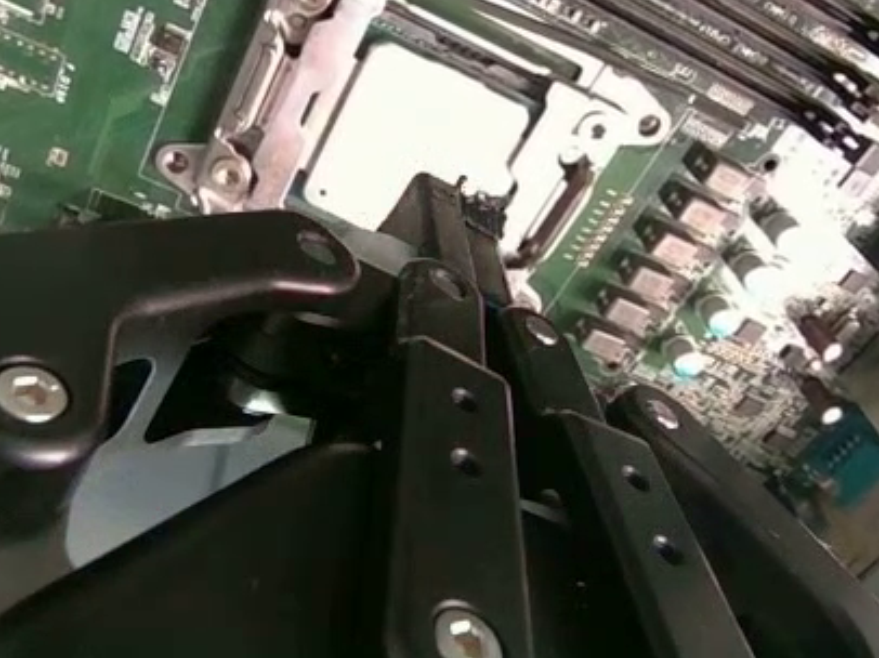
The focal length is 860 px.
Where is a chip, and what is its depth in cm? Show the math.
Pixel: (412, 122)
Opposite edges: (336, 112), (491, 189)
Apparent span = sqrt((491 - 336)^2 + (189 - 112)^2) = 173 px
Real span: about 4.0 cm
Depth = focal length * real span / apparent span = 860 * 4.0 / 173 = 19.9 cm
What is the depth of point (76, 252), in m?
0.090
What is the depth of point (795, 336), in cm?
22.8
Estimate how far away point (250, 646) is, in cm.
6.4
